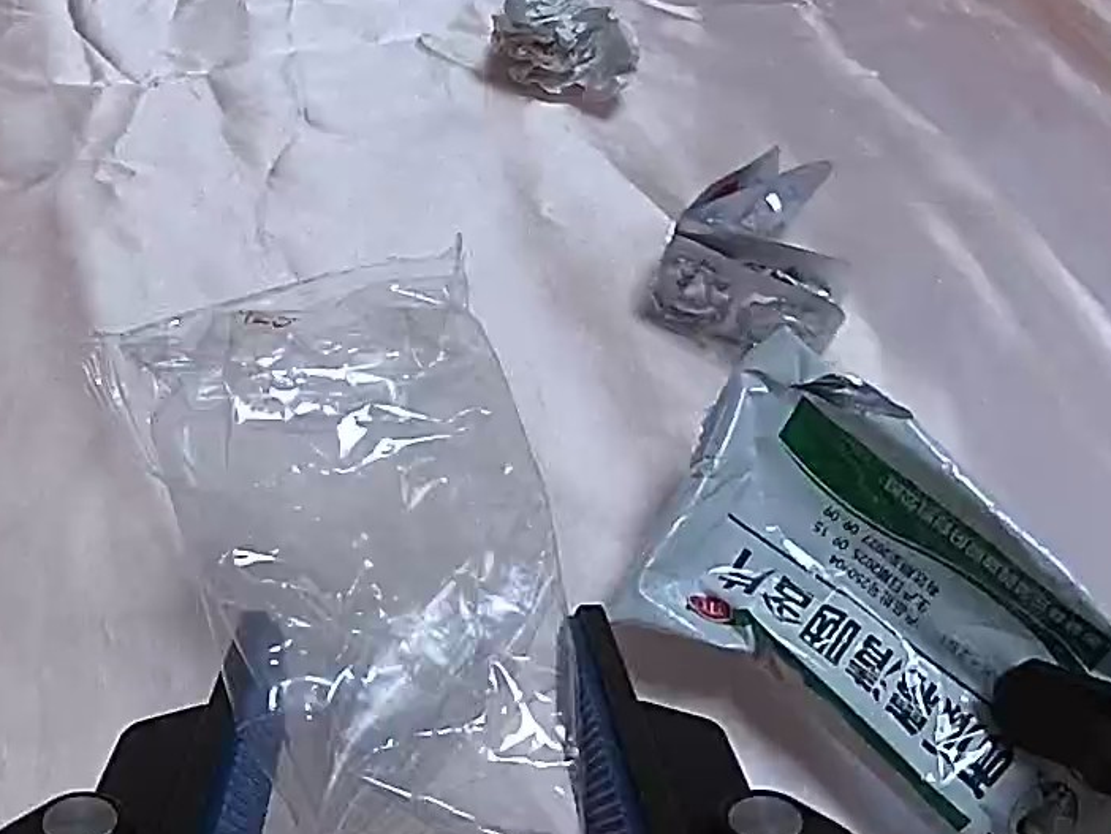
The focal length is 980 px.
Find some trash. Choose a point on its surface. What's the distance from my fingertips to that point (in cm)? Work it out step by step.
Where the fingertips would meet: pixel (425, 648), depth ~ 13.1 cm
Trash: pixel (561, 48), depth ~ 28.7 cm
Forward = object depth - fingertip depth = 28.7 - 13.1 = 15.6 cm
Right of the fingertips ~ 4.2 cm
Down from the fingertips ~ -14.2 cm
Straight-line distance = sqrt(forward**2 + right**2 + down**2) = sqrt(15.6**2 + 4.2**2 + (-14.2)**2) = 21.5 cm
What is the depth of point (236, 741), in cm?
9.4
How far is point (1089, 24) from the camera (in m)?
0.385
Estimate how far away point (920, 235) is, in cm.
28.0
